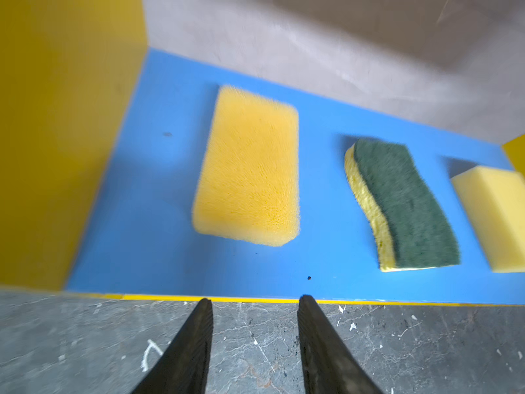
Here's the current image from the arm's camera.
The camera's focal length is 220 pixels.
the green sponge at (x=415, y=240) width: 6 cm.
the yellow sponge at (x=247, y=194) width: 7 cm.
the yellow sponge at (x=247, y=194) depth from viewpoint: 15 cm.
